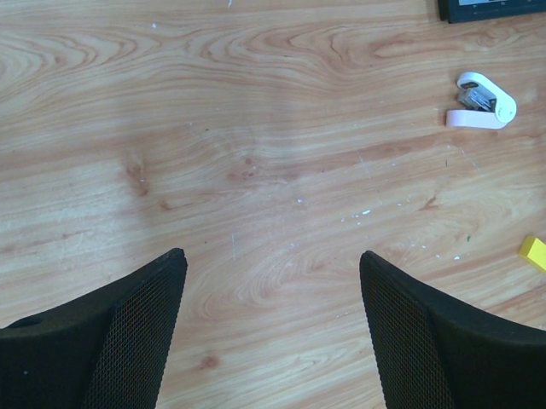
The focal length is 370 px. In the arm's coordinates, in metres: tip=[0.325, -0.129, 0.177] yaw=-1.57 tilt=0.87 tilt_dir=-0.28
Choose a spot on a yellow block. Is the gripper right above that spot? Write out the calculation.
Yellow block: at (536, 251)
Where the gripper would land: (211, 220)
Offset right in the image ≈ 0.367 m
Offset up in the image ≈ -0.039 m
Image right, in the arm's axes = (cos(yaw), sin(yaw)) = (cos(-1.57), sin(-1.57)) = (0.001, -1.000)
Image up, in the arm's axes = (-sin(yaw), cos(yaw)) = (1.000, 0.001)
Move = offset right × image right + offset up × image up = 0.367 × (0.001, -1.000) + (-0.039) × (1.000, 0.001) = (-0.039, -0.367) m
Goal = tip + move = (0.325, -0.129) + (-0.039, -0.367) = (0.286, -0.496) m
Length of the move = √((-0.039)² + (-0.367)²) = 0.369 m
Lined up (within 0.02 m)? 0.369 ≥ 0.02, so no
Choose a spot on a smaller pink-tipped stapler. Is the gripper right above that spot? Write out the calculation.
Smaller pink-tipped stapler: at (490, 106)
Where the gripper would land: (211, 220)
Offset right in the image ≈ 0.274 m
Offset up in the image ≈ 0.114 m
Image right, in the arm's axes = (cos(yaw), sin(yaw)) = (cos(-1.57), sin(-1.57)) = (0.001, -1.000)
Image up, in the arm's axes = (-sin(yaw), cos(yaw)) = (1.000, 0.001)
Move = offset right × image right + offset up × image up = 0.274 × (0.001, -1.000) + 0.114 × (1.000, 0.001) = (0.114, -0.274) m
Goal = tip + move = (0.325, -0.129) + (0.114, -0.274) = (0.439, -0.403) m
Length of the move = √(0.114² + (-0.274)²) = 0.297 m
Lined up (within 0.02 m)? 0.297 ≥ 0.02, so no
